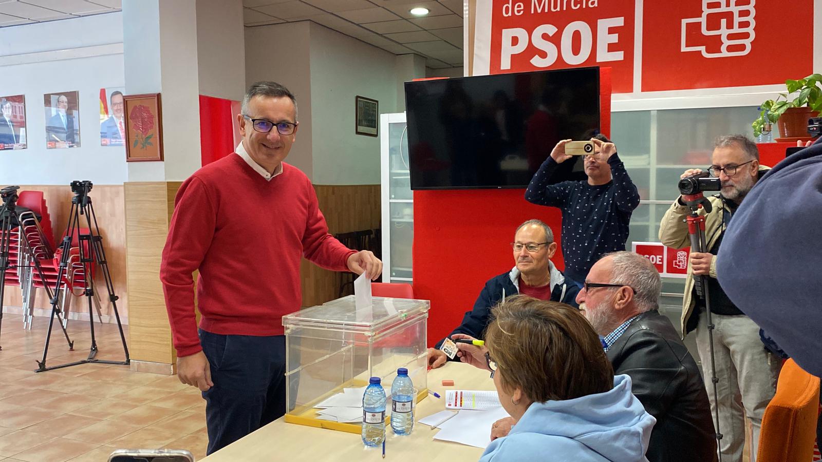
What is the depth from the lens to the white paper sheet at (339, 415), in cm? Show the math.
Edge pixels: (317, 414), (362, 414)
Real size across the line of sight ≈ 14.1 cm
Size in the image = 362 - 317 = 45 px
Focal length ≈ 620 px
Depth = focal length × real size / size in the image = 620 × 14.1 / 45 = 194.3 cm
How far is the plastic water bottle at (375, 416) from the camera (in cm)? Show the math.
Edge pixels: (374, 376), (373, 448)
Real size across the line of sight ≈ 20.5 cm
Size in the image = √((374 - 373)² + (448 - 376)²) = 72 px
Depth = focal length × real size / size in the image = 620 × 20.5 / 72 = 176.5 cm
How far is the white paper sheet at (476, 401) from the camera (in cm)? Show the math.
Edge pixels: (445, 399), (499, 400)
Real size across the line of sight ≈ 18.5 cm
Size in the image = √((499 - 445)² + (400 - 399)²) = 54 px
Depth = focal length × real size / size in the image = 620 × 18.5 / 54 = 212.4 cm
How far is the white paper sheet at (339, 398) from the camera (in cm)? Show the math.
Edge pixels: (314, 406), (361, 405)
Real size across the line of sight ≈ 15.7 cm
Size in the image = √((361 - 314)² + (406 - 405)²) = 47 px
Depth = focal length × real size / size in the image = 620 × 15.7 / 47 = 207.1 cm
